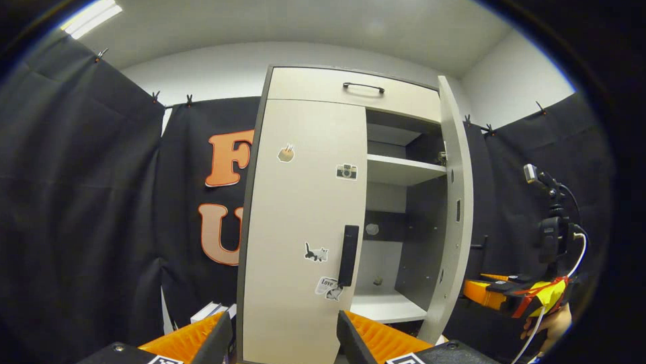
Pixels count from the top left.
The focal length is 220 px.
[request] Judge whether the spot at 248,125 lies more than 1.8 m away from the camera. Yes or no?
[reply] no
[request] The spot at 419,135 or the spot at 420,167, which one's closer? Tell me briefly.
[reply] The spot at 420,167, I think.
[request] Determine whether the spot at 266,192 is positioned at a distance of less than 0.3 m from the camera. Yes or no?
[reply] no
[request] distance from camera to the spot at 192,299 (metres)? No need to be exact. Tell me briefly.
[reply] Estimated at 0.85 m.
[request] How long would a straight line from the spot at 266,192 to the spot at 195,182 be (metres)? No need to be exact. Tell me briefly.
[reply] About 0.74 m.
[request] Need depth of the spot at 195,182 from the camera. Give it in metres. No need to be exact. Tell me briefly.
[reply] The spot at 195,182 sits about 0.99 m away.
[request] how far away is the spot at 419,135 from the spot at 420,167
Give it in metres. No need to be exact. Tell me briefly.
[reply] Estimated: 0.27 m.
